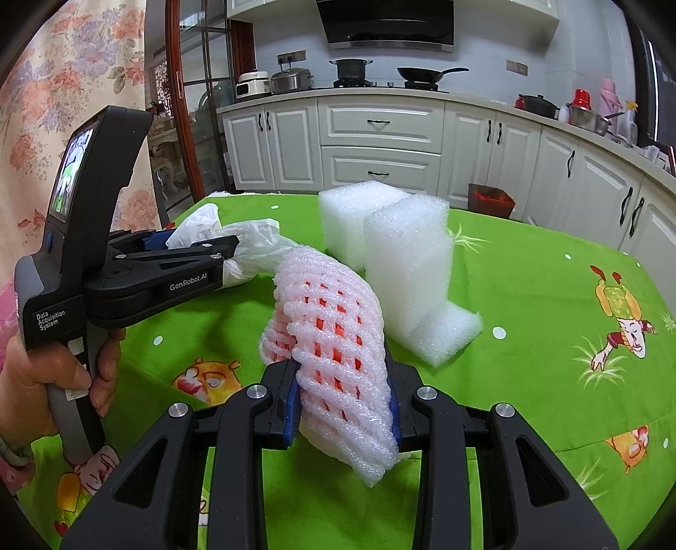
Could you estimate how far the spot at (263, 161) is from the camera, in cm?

That's 166.5 cm.

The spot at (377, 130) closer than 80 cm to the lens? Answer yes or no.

no

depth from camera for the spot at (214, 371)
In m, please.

Looks like 0.158 m.

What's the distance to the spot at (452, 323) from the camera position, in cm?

Estimated at 16.0 cm.

